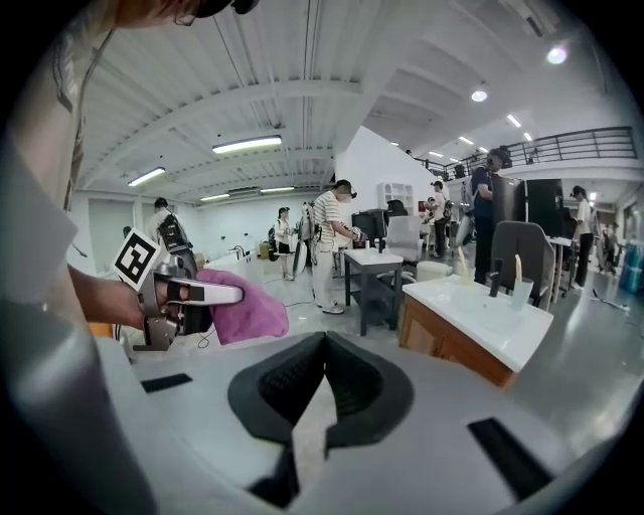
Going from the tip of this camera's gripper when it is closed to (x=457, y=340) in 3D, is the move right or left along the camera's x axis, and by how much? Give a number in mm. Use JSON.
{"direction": "right", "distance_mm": 482}

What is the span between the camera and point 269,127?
2047 millimetres

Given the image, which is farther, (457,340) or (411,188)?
(411,188)

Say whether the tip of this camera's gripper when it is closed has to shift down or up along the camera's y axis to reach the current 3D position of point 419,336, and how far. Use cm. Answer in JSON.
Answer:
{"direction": "down", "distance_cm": 33.3}

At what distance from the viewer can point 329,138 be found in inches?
104.46

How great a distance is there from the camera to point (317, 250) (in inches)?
66.92

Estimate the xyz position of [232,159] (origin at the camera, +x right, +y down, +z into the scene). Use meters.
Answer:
(-2.218, -2.364, 2.920)

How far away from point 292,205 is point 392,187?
308.0 cm

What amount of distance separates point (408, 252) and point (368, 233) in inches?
39.89

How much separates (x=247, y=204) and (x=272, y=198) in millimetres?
860

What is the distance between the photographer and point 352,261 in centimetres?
155.8

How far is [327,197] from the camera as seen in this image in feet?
5.23

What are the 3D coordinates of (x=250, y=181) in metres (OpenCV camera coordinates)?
(-2.406, -2.439, 4.229)

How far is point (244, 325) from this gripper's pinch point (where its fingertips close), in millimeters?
161

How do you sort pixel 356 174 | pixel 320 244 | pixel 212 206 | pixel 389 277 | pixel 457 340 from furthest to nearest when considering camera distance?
pixel 212 206, pixel 356 174, pixel 389 277, pixel 320 244, pixel 457 340

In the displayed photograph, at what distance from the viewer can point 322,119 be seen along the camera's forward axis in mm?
2015

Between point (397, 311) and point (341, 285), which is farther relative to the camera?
point (341, 285)

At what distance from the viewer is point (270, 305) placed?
228 millimetres

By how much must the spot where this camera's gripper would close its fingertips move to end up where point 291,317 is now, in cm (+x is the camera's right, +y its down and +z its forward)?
(-45.7, 72.9, 182.1)

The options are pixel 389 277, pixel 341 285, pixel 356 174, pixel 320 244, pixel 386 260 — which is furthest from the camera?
pixel 356 174

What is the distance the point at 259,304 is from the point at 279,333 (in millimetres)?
56

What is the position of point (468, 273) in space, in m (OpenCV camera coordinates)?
(0.760, 0.077, 0.639)

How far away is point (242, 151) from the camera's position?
2737 mm

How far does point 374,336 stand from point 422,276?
0.77 meters

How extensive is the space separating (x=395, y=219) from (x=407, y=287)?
63.49 inches

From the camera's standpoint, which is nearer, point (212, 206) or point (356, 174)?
point (356, 174)

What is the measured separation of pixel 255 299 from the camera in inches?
8.47
